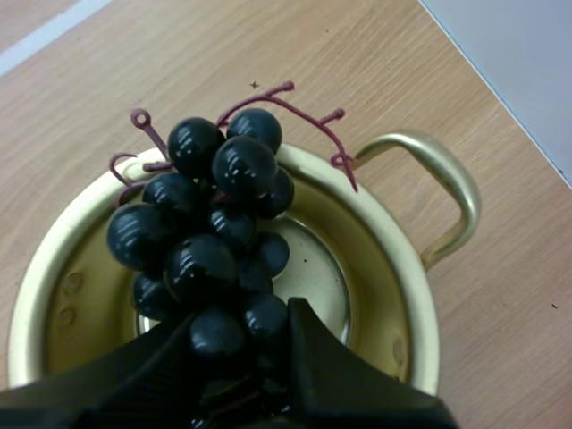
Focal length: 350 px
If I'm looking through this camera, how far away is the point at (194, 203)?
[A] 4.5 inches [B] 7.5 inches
A
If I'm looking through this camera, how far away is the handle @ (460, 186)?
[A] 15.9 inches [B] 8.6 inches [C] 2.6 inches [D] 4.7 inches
D
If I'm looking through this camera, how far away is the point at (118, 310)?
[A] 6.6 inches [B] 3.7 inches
A
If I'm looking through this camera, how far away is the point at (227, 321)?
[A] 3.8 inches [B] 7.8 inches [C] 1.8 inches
A
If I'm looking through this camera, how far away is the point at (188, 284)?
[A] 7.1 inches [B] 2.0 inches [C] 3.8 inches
C
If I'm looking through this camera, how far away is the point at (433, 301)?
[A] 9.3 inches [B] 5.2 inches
B
